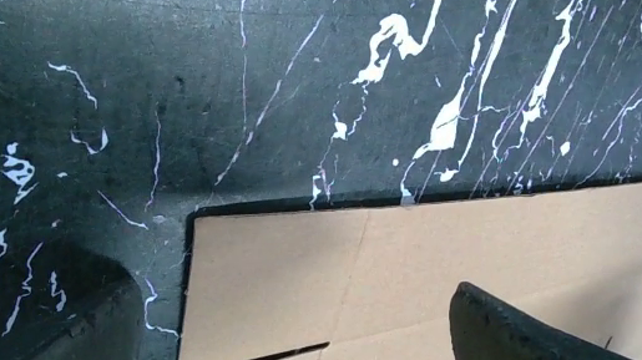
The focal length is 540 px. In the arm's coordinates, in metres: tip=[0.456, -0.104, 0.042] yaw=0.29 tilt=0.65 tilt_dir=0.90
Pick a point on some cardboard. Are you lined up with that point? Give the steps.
Cardboard: at (343, 278)
Where the gripper would land if lowered straight down: (255, 248)
Offset right in the image ≈ 0.033 m
Offset up in the image ≈ -0.025 m
Image right, in the arm's axes = (cos(yaw), sin(yaw)) = (cos(0.29), sin(0.29)) = (0.958, 0.286)
Image up, in the arm's axes = (-sin(yaw), cos(yaw)) = (-0.286, 0.958)
Move = offset right × image right + offset up × image up = 0.033 × (0.958, 0.286) + (-0.025) × (-0.286, 0.958) = (0.039, -0.015) m
Target = tip + move = (0.456, -0.104) + (0.039, -0.015) = (0.495, -0.119) m
Distance to move = √(0.039² + (-0.015)²) = 0.042 m
Lined up (within 0.02 m)? 0.042 ≥ 0.02, so no
